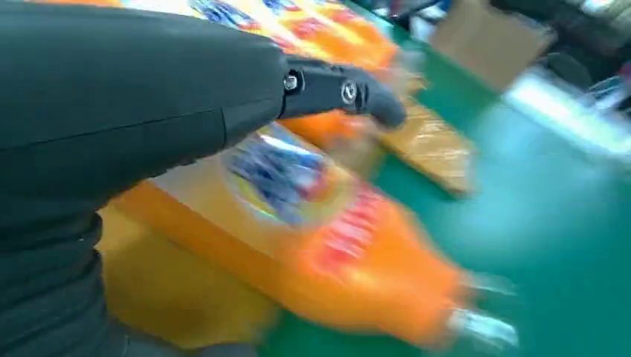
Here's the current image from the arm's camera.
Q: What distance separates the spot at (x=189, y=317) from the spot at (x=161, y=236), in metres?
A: 0.055
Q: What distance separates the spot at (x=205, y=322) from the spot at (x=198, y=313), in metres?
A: 0.007
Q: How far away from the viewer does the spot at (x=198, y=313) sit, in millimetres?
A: 186
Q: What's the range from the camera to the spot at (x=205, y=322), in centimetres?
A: 18.5
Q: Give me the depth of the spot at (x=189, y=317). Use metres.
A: 0.183
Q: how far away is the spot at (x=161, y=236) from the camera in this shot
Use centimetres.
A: 20.6
